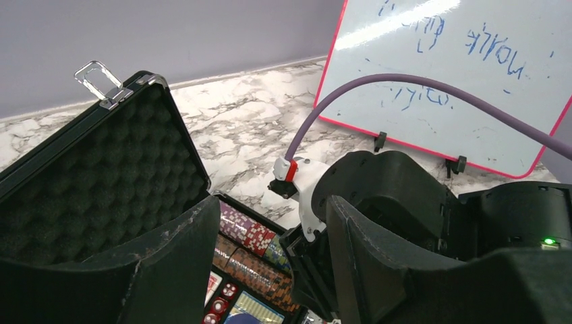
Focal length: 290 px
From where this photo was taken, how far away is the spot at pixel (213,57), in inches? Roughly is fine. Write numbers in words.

Twenty-four inches

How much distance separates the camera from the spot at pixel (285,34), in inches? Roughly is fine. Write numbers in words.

Twenty-five inches

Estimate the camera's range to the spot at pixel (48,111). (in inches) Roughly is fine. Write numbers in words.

Twenty-one inches

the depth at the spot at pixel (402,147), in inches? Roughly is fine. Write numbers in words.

Twenty-three inches

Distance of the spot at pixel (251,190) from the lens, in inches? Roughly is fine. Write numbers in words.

Twenty inches

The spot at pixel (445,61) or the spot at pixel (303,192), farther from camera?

The spot at pixel (445,61)

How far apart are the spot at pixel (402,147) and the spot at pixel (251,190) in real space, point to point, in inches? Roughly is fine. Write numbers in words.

Thirteen inches

